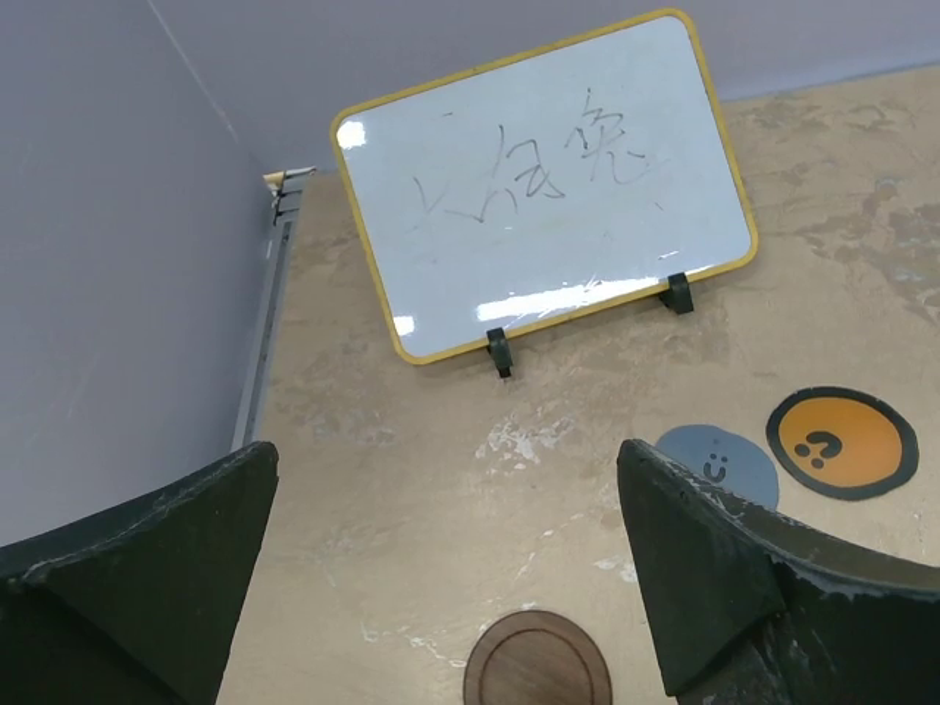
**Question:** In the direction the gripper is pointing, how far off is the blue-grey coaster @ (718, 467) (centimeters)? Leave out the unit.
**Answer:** 12.7

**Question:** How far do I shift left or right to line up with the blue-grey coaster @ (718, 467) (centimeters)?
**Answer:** 17.7 to the right

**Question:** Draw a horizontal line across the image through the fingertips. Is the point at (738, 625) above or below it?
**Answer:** Below.

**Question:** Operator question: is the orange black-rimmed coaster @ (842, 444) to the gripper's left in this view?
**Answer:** No.

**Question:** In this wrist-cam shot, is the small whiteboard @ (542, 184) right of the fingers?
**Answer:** Yes.

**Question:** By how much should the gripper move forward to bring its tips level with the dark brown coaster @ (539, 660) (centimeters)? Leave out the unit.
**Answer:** 1.7

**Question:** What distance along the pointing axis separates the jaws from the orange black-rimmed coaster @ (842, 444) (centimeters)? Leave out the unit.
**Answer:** 13.4

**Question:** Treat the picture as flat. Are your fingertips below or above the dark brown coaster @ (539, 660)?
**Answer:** Above.

